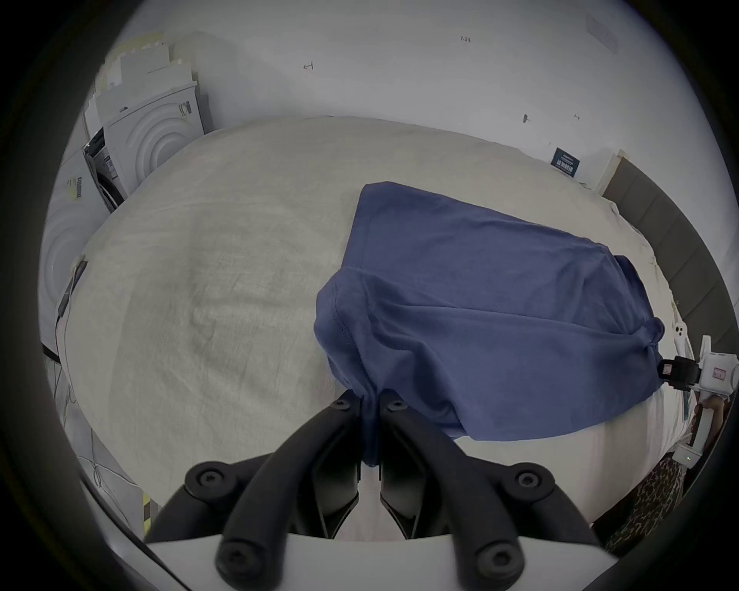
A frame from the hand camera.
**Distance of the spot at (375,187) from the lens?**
11.0 in

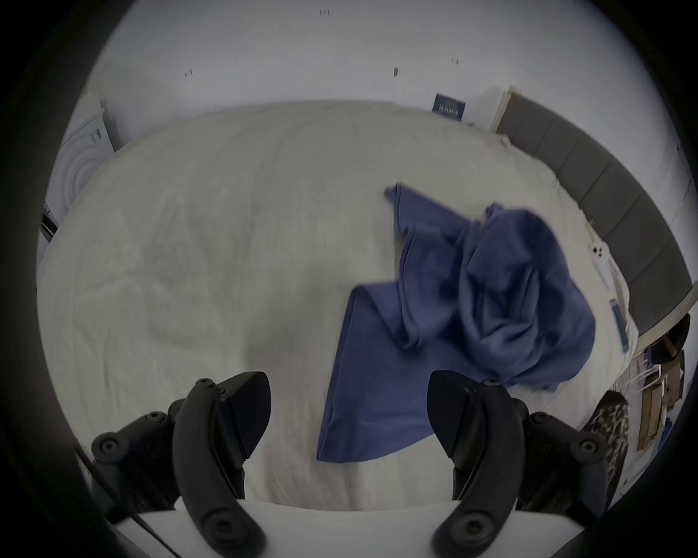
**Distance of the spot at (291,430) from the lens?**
4.7 in

